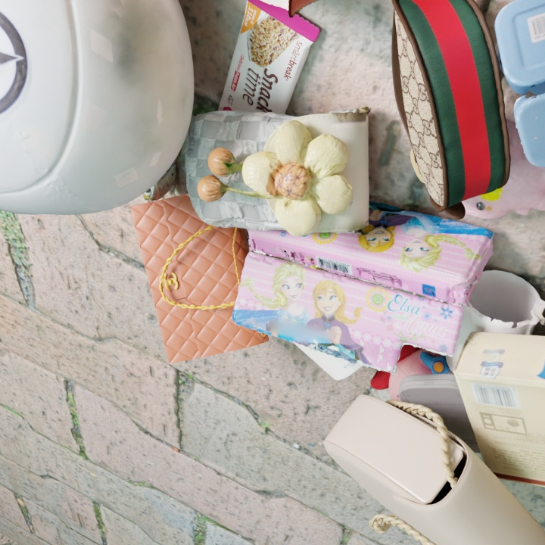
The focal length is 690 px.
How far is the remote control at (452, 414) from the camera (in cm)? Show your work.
Edges: (398, 394), (477, 448)
Real span across the line of sight ≈ 9.8 cm
Span in pixels = √((477 - 398)² + (448 - 394)²) = 96 px
Depth = focal length × real span / span in pixels = 690 × 9.8 / 96 = 70.4 cm
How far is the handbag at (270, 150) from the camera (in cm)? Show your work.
Edges: (184, 171), (368, 171)
Real span across the line of sight ≈ 16.1 cm
Span in pixels = 368 - 184 = 184 px
Depth = focal length × real span / span in pixels = 690 × 16.1 / 184 = 60.4 cm
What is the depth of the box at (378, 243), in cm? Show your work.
Edges: (300, 347), (490, 251)
Real span across the line of sight ≈ 19.7 cm
Span in pixels = √((490 - 300)² + (347 - 251)²) = 213 px
Depth = focal length × real span / span in pixels = 690 × 19.7 / 213 = 63.8 cm
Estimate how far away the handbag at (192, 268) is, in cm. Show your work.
Edges: (181, 194), (216, 354)
Real span across the line of sight ≈ 17.5 cm
Span in pixels = √((216 - 181)² + (354 - 194)²) = 164 px
Depth = focal length × real span / span in pixels = 690 × 17.5 / 164 = 73.6 cm
